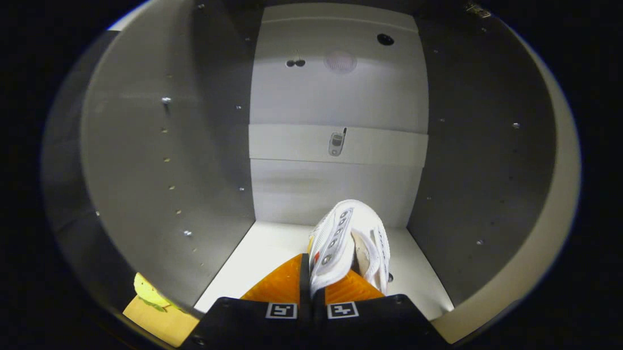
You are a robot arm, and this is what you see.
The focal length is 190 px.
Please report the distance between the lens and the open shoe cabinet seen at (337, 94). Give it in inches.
11.9 in.
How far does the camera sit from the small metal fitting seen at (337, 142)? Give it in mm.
328 mm.
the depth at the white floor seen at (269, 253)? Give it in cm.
29.4 cm.
